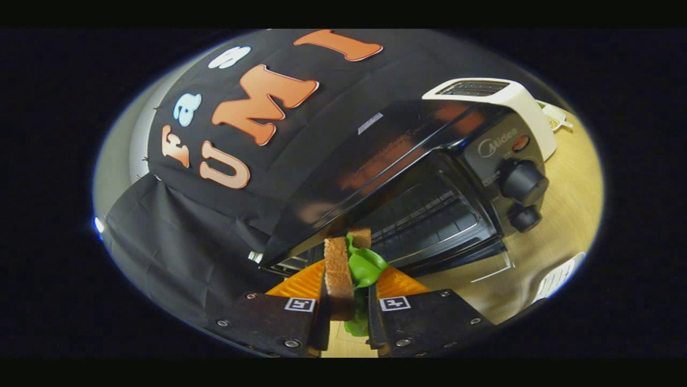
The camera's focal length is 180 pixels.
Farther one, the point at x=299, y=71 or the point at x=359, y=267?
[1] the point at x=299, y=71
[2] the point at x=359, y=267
1
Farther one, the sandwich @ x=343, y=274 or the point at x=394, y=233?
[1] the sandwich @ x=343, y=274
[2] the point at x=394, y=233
2
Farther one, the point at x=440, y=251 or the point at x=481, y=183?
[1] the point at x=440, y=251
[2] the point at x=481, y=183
1
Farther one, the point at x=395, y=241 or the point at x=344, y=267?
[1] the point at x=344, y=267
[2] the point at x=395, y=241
2
